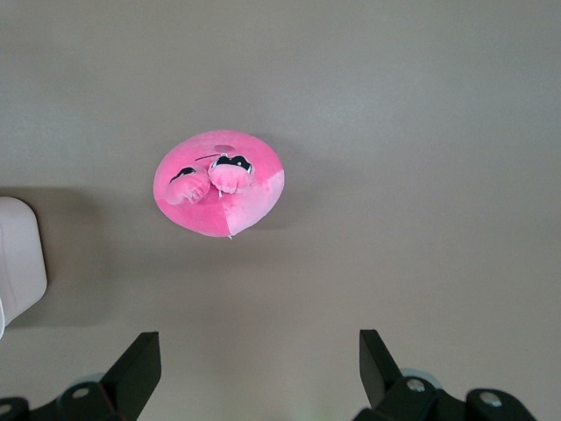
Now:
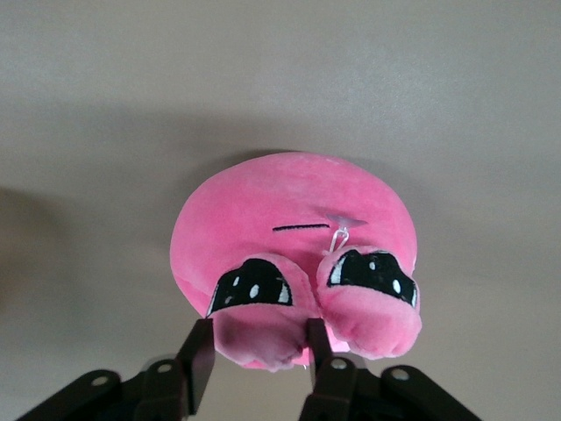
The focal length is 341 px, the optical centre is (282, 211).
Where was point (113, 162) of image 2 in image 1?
[120, 161]
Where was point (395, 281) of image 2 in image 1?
[239, 162]
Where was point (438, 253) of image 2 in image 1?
[314, 181]
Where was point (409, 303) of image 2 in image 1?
[245, 168]
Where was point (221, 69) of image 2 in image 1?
[170, 100]
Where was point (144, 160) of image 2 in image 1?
[137, 157]
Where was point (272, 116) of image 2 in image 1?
[202, 119]
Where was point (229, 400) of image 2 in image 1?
[211, 304]
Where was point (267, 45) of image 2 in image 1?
[192, 83]
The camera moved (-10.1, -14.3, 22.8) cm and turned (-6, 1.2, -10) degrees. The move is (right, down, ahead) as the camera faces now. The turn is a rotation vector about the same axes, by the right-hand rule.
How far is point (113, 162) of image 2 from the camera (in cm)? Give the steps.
Same point in image 1: (120, 161)
Lens distortion: small
Corrected for the turn = (120, 161) rotated by (6, -1.2, 10) degrees = (122, 94)
Shift in y = 94 − 162 = -68 px
Pixels from centre = 94 − 211 = -117 px
Depth = (focal length × move down − pixels from centre × move ahead) / shift = (341 × (-14.3) − (-117) × 22.8) / (-68) = (-4876.3 − (-2667.6)) / (-68) = -2208.7 / (-68) = 32.5 cm
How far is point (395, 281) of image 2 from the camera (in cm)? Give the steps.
Same point in image 1: (239, 162)
Lens distortion: small
Corrected for the turn = (239, 162) rotated by (6, -1.2, 10) degrees = (243, 117)
Shift in y = 117 − 281 = -164 px
Pixels from centre = 117 − 211 = -94 px
Depth = (focal length × move down − pixels from centre × move ahead) / shift = (341 × (-14.3) − (-94) × 22.8) / (-164) = (-4876.3 − (-2143.2)) / (-164) = -2733.1 / (-164) = 16.7 cm
